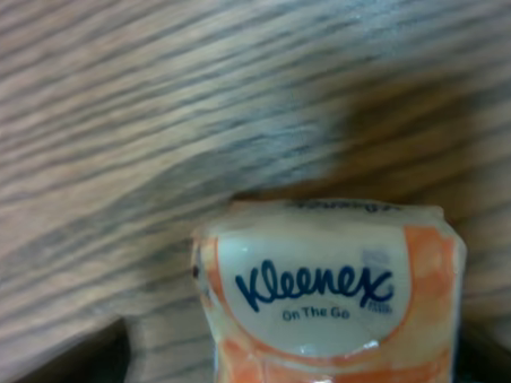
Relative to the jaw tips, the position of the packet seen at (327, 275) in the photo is higher.
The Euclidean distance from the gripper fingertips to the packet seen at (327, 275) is 1.3 inches.
